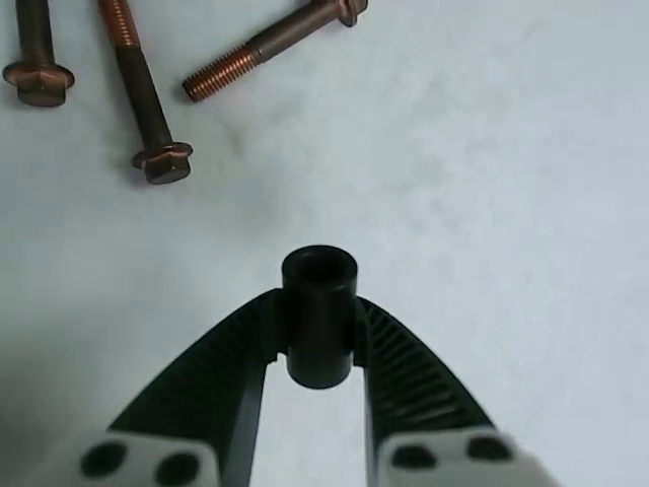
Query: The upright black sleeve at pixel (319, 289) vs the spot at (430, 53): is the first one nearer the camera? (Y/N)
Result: Y
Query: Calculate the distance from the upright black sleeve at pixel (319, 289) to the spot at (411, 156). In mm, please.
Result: Around 95 mm.
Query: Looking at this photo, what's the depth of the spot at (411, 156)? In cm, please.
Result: Estimated at 18.7 cm.
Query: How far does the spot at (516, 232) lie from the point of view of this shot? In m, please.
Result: Its depth is about 0.196 m.
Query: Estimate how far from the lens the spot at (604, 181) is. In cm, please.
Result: I'd say 20.3 cm.
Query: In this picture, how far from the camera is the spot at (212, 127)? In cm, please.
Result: Around 17.3 cm.
